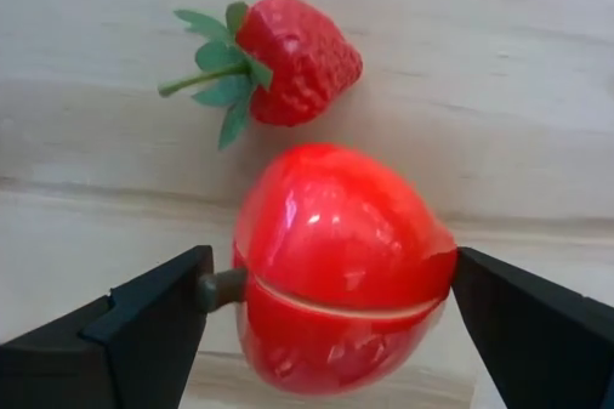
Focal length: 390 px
Query: Would the gripper be moving away from the small strawberry @ (x=279, y=58) if it traveled left?
Options: Yes | No
Result: No
Query: Work out the camera-relative left/right, up/down and forward/back move that takes the glossy red fruit @ (x=347, y=249) to the spot where the small strawberry @ (x=279, y=58) is.
Options: left: 1.5 cm, down: 4.3 cm and forward: 0.8 cm | left: 1.5 cm, up: 4.3 cm and forward: 0.8 cm
Result: left: 1.5 cm, up: 4.3 cm and forward: 0.8 cm
